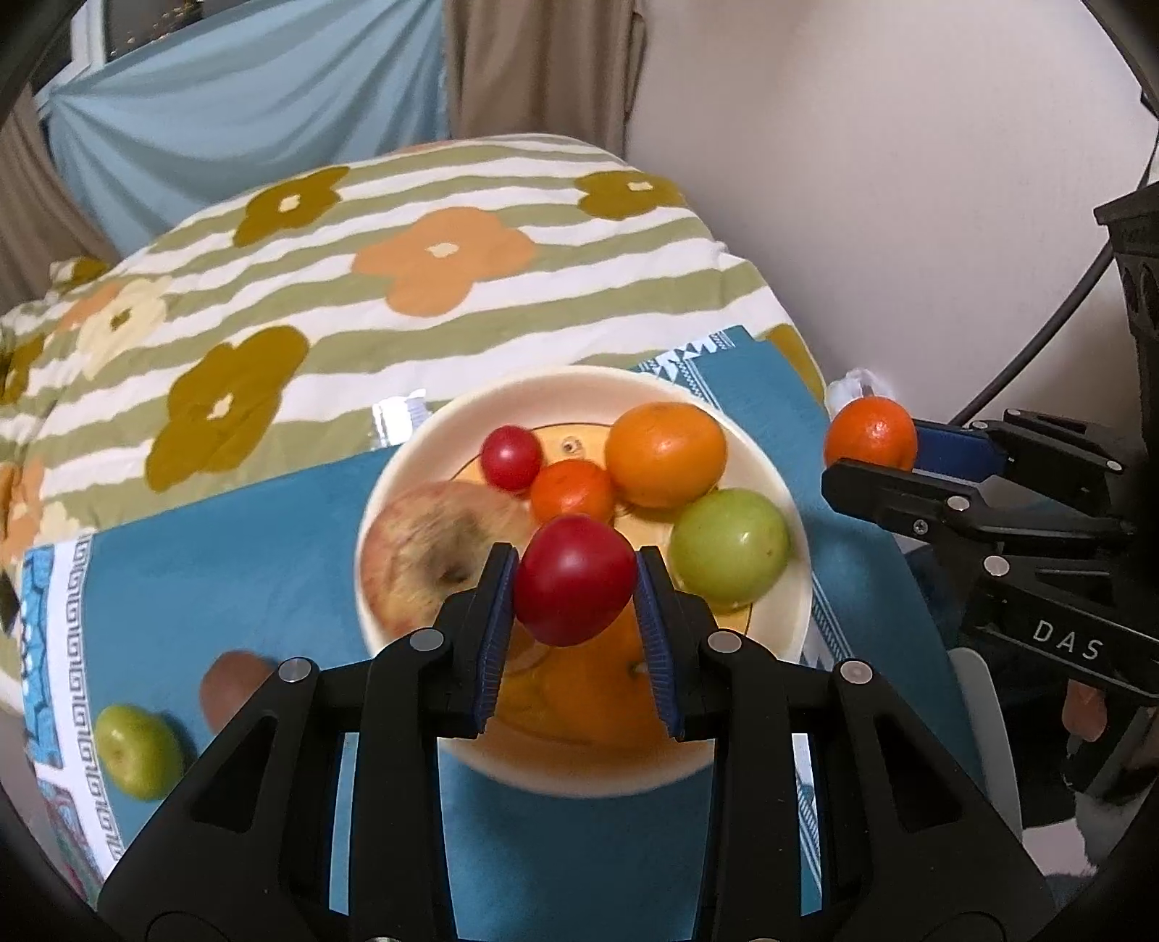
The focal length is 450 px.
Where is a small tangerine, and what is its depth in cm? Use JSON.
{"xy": [571, 489], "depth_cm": 19.1}
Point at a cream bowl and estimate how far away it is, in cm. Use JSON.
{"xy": [774, 482], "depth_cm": 20.4}
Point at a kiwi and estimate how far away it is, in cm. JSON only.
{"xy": [230, 685], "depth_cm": 12.5}
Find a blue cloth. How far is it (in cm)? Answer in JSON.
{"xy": [216, 550], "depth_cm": 19.0}
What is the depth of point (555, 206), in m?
0.74
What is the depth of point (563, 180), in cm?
80.5
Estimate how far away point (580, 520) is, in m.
0.11
